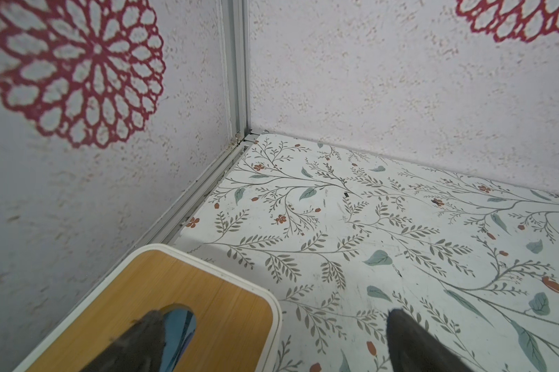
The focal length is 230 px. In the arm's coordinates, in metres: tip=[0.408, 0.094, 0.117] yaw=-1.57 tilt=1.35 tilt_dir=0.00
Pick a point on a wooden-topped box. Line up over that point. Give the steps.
Wooden-topped box: at (199, 300)
Spot straight below the gripper: (274, 371)
Gap right in the image ≈ -0.050 m
Gap up in the image ≈ 0.036 m
Image right, in the arm's axes = (cos(yaw), sin(yaw)) = (cos(-1.57), sin(-1.57)) = (0.001, -1.000)
Image up, in the arm's axes = (-sin(yaw), cos(yaw)) = (1.000, 0.001)
Move = gap right · image right + gap up · image up = -0.050 · (0.001, -1.000) + 0.036 · (1.000, 0.001) = (0.036, 0.050) m
New position = tip + move = (0.408, 0.094) + (0.036, 0.050) = (0.444, 0.144) m
Distance to move = √(0.036² + 0.050²) = 0.062 m
Lined up already (within 0.02 m)? 0.062 ≥ 0.02, so no
